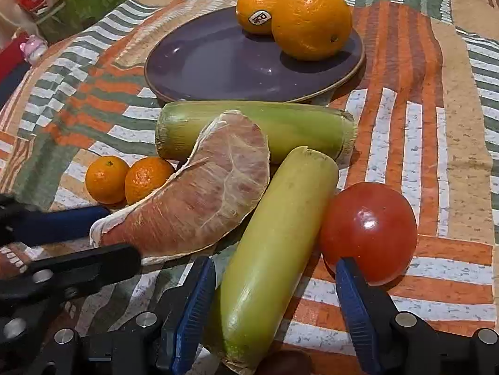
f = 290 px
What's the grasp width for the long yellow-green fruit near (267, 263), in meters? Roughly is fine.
0.03 meters
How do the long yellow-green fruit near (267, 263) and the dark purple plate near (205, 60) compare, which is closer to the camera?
the long yellow-green fruit
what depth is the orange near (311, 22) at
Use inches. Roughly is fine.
7 inches
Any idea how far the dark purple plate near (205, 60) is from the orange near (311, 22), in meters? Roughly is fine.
0.11 meters
